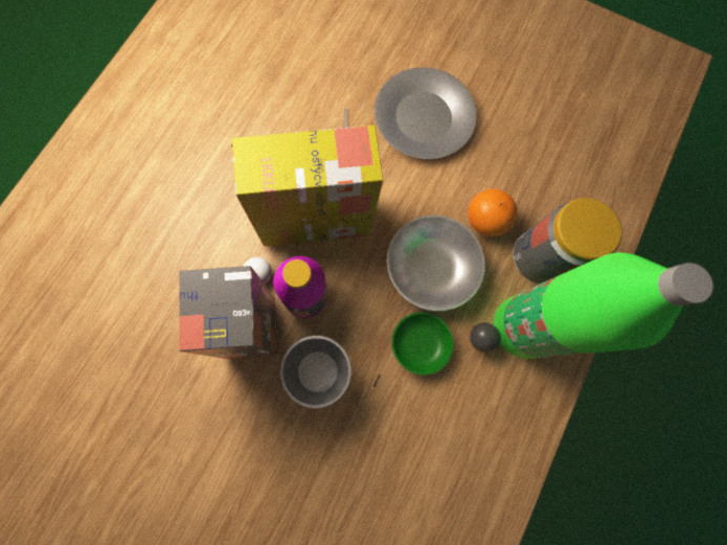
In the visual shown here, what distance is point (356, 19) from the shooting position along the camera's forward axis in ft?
2.464

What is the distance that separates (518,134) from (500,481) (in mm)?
500

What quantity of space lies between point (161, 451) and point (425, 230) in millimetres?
459

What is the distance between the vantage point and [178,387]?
1.999 feet

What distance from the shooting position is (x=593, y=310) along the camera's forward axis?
1.368 ft

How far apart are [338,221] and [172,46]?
1.384ft

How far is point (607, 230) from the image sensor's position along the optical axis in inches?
21.55

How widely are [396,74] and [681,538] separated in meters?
1.544

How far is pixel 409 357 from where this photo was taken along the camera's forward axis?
2.077 feet

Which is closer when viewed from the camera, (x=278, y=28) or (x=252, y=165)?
(x=252, y=165)

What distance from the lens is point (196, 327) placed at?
0.439 meters

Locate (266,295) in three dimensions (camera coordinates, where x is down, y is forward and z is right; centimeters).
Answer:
(2.8, 55.4, -11.7)

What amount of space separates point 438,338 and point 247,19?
0.588 m

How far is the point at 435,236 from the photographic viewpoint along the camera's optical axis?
26.30 inches

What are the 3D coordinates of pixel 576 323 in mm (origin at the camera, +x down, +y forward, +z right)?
(48, 442, 198)

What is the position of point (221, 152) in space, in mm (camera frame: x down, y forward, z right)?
(-181, 686, -214)

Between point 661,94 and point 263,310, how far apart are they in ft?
2.331

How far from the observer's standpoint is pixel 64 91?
5.203 feet

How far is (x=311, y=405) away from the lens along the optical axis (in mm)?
542
